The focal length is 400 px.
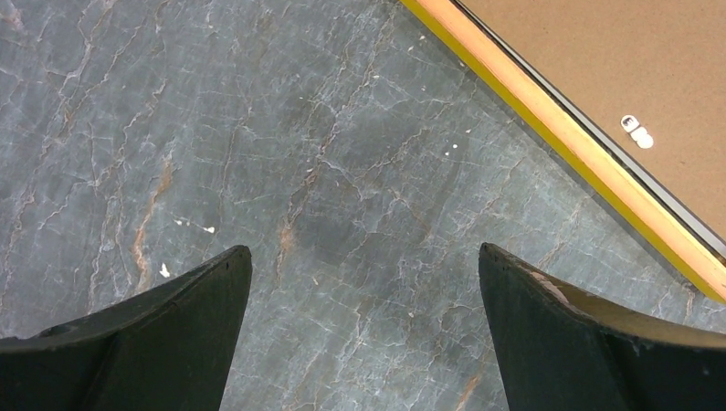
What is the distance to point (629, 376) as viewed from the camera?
0.06 m

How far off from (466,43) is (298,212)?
160 millimetres

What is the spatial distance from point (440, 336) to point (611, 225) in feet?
0.46

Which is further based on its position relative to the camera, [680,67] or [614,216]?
[614,216]

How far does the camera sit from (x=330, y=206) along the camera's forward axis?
0.28m

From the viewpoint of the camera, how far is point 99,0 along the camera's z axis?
0.939 ft

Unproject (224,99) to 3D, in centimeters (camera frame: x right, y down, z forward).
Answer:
(-9.9, -7.6, 28.2)

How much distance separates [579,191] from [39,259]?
399 millimetres

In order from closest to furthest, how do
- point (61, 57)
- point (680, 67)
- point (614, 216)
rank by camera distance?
point (680, 67), point (614, 216), point (61, 57)

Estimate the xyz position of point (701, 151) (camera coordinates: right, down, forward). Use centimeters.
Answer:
(20.9, -3.4, 23.9)

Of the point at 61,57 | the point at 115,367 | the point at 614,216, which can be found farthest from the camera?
the point at 61,57

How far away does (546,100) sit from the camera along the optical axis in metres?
0.25

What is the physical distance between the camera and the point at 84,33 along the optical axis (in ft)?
0.95

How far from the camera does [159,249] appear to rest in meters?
0.29

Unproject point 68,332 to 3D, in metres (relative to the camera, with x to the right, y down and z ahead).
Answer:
(-0.055, 0.024, 0.073)

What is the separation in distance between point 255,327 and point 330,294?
0.201 feet

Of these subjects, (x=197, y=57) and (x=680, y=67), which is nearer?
(x=680, y=67)

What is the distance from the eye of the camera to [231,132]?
28.3cm

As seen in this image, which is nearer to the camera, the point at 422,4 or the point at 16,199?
the point at 422,4

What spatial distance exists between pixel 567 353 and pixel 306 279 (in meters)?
0.22

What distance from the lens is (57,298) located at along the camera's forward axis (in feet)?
0.99

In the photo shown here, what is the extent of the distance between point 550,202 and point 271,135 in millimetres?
199

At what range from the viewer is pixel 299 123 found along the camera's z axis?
0.914 ft
